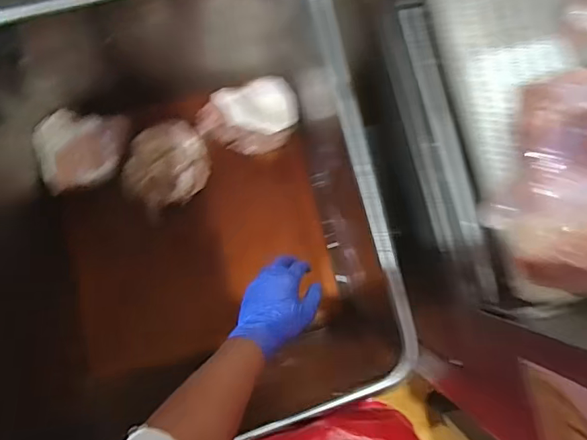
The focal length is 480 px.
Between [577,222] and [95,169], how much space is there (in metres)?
0.94

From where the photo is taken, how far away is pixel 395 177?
926 millimetres

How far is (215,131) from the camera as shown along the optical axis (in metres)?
1.10

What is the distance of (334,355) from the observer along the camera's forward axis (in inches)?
36.51

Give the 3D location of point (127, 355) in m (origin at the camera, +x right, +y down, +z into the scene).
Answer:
(-0.367, 0.295, 1.053)

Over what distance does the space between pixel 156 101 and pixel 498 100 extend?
38.60 inches

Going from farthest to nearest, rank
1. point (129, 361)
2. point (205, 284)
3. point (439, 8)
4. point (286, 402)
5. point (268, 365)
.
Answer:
point (205, 284) > point (129, 361) > point (268, 365) > point (286, 402) > point (439, 8)

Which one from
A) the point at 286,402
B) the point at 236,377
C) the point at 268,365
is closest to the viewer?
the point at 236,377

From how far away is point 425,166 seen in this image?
66.1 cm

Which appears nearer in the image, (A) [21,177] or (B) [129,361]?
(A) [21,177]

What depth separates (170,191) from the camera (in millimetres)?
1078

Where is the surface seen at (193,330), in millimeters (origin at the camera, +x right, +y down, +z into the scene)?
(-242, 260, 1145)

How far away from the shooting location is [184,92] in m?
1.31

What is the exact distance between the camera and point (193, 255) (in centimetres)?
114.4

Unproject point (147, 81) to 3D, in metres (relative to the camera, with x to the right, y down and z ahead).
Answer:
(-0.400, -0.378, 1.242)

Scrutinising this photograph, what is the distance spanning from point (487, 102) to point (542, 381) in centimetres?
29.8

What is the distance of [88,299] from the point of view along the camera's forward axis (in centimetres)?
101.1

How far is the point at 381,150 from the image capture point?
92.4 centimetres

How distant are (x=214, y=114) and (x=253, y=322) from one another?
2.064ft

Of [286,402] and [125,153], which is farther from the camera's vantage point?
[125,153]

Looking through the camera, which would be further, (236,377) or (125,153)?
(125,153)

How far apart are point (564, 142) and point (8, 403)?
2.830 feet

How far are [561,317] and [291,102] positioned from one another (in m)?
0.74
